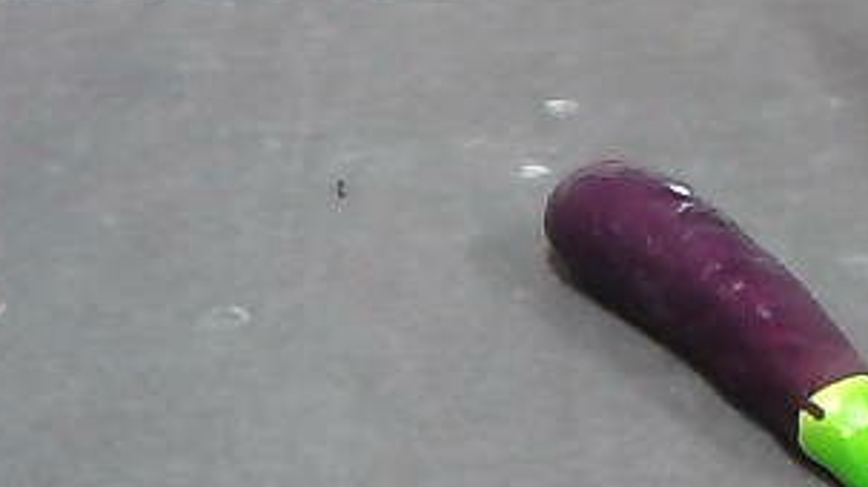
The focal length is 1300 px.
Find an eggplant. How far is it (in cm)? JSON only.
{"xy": [726, 316], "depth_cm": 36.5}
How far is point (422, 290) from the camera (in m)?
0.44
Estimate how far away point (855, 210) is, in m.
0.49
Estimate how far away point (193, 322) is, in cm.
42.1
